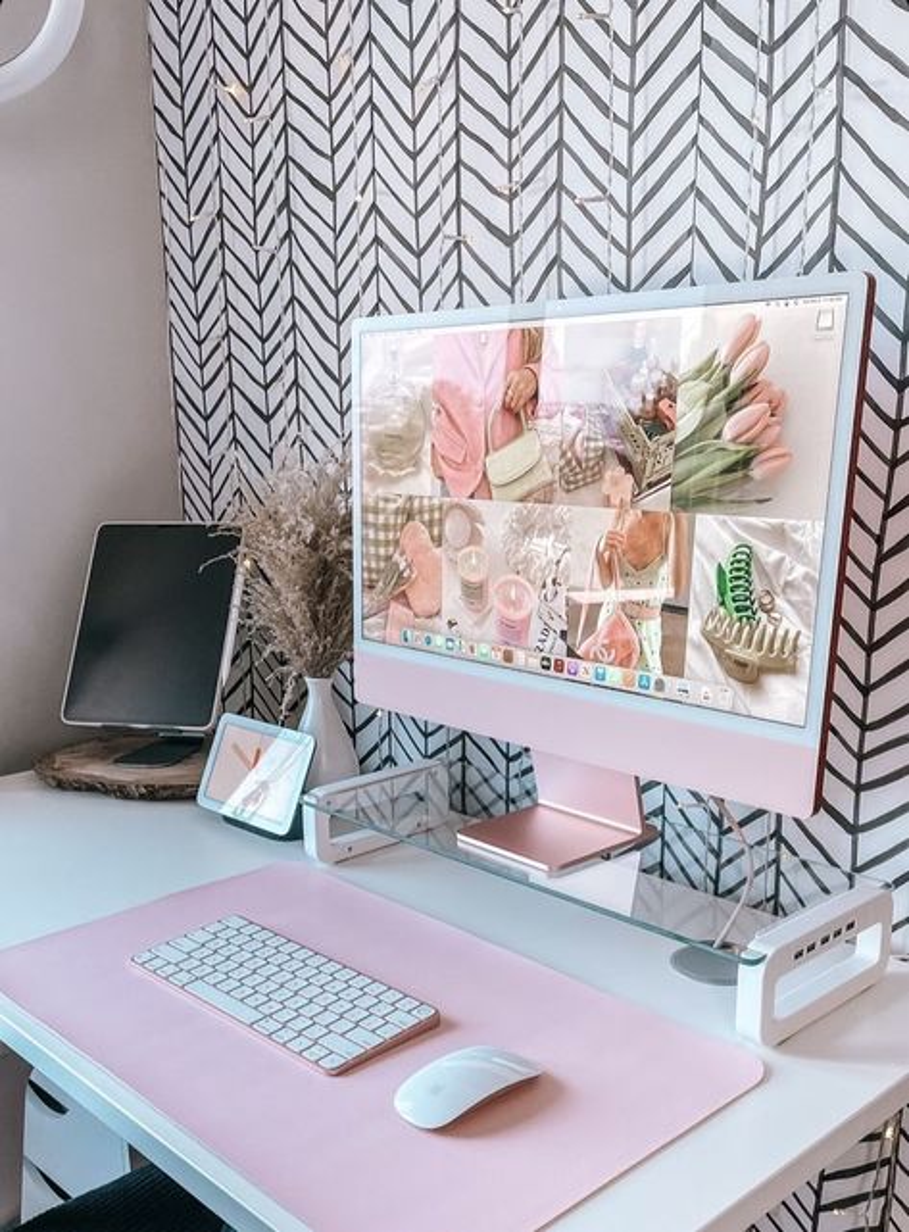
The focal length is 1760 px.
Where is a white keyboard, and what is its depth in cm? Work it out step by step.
Location: (287, 992)
Endpoints: (137, 954), (414, 1034)
Size in pixels = √((414 - 137)² + (1034 - 954)²) = 288 px
Physical size ≈ 21.6 cm
Distance = focal length · physical size / size in pixels = 1760 · 21.6 / 288 = 132.0 cm
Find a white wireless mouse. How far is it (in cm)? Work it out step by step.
Location: (460, 1084)
Endpoints: (396, 1109), (531, 1061)
Size in pixels = √((531 - 396)² + (1109 - 1061)²) = 143 px
Physical size ≈ 9.6 cm
Distance = focal length · physical size / size in pixels = 1760 · 9.6 / 143 = 118.2 cm
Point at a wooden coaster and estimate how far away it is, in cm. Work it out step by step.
Location: (120, 777)
Endpoints: (35, 763), (200, 777)
Size in pixels = √((200 - 35)² + (777 - 763)²) = 166 px
Physical size ≈ 17.1 cm
Distance = focal length · physical size / size in pixels = 1760 · 17.1 / 166 = 181.3 cm
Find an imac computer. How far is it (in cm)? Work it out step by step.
Location: (614, 533)
Endpoints: (602, 844), (625, 296)
Size in pixels = √((625 - 602)² + (844 - 296)²) = 548 px
Physical size ≈ 42.4 cm
Distance = focal length · physical size / size in pixels = 1760 · 42.4 / 548 = 136.2 cm
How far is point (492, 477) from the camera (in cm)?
144.8
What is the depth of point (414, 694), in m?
1.540
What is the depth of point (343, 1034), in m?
1.260
